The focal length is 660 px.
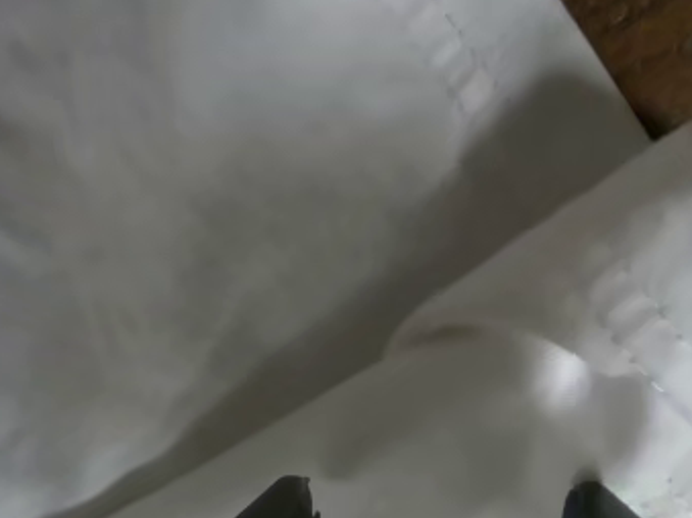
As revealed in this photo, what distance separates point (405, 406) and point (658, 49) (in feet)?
0.21

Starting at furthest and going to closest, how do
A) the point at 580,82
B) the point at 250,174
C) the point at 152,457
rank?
the point at 152,457 > the point at 250,174 > the point at 580,82

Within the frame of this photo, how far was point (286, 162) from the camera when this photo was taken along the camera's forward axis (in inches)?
4.42

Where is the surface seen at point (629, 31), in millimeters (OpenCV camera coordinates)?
(40, -32, 89)

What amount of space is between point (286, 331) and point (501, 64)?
0.06 m

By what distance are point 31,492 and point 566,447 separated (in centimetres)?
12.3

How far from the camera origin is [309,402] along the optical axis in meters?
0.12

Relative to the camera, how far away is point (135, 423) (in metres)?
0.14

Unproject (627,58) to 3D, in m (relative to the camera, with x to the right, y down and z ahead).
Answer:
(0.040, -0.029, 0.090)

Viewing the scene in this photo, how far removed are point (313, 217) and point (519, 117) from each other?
3.8 centimetres

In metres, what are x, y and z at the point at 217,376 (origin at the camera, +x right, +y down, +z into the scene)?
(-0.024, 0.023, 0.131)

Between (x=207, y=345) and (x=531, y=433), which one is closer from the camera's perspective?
(x=531, y=433)

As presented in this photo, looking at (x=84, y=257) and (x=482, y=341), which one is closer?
(x=482, y=341)

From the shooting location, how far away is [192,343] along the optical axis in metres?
0.13

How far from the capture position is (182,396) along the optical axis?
0.443ft

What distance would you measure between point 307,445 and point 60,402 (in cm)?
6.0

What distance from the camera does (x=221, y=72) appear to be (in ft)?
0.36

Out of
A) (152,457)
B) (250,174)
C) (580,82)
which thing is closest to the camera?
(580,82)

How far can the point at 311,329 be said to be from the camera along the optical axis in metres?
0.12

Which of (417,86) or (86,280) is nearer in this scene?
(417,86)

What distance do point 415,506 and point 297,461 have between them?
0.95 inches

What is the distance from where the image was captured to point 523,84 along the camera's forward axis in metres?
0.10

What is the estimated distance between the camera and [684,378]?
86 millimetres
